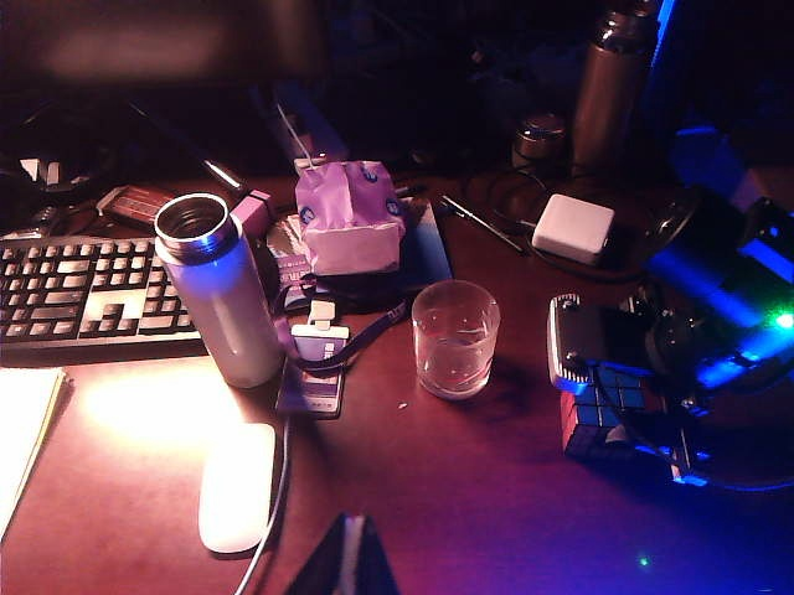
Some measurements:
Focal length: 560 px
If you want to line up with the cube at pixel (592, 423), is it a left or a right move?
right
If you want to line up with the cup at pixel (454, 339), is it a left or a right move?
right
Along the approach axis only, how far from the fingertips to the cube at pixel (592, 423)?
11.2 in
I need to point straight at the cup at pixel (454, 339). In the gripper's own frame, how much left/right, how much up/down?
right by 2.0 in, then down by 8.4 in
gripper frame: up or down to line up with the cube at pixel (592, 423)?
down
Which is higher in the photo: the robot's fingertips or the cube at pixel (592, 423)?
the cube at pixel (592, 423)
